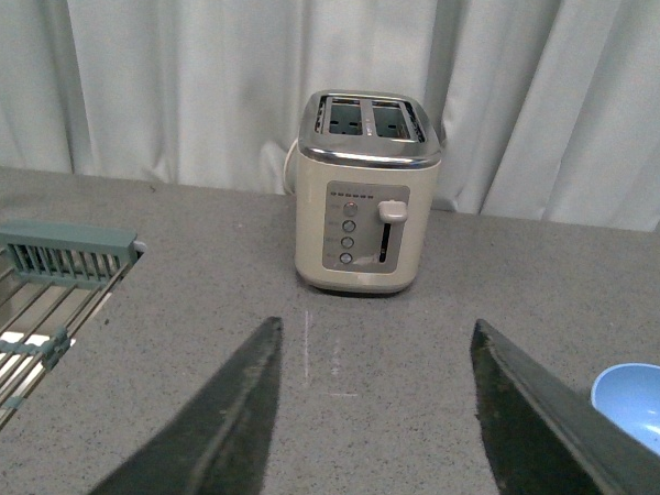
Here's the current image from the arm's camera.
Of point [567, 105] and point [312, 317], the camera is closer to point [312, 317].
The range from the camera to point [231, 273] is 56.3 centimeters.
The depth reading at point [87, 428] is 36.9 centimeters.
